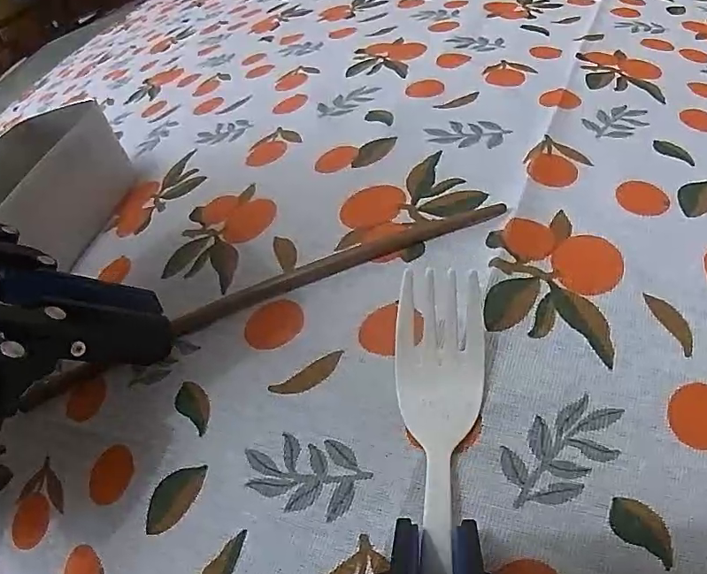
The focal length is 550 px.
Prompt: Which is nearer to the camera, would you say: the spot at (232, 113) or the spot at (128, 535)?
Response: the spot at (128, 535)

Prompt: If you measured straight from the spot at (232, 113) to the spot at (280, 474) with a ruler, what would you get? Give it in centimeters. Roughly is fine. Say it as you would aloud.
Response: twenty-four centimetres

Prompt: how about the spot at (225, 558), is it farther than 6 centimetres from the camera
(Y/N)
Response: Y

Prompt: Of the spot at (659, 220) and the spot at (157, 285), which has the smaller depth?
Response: the spot at (659, 220)

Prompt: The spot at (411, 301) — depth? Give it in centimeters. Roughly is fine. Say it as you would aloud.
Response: seventeen centimetres

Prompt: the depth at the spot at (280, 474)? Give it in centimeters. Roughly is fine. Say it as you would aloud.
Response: fourteen centimetres

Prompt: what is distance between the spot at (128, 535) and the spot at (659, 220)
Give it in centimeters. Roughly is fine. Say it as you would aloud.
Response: twenty-one centimetres

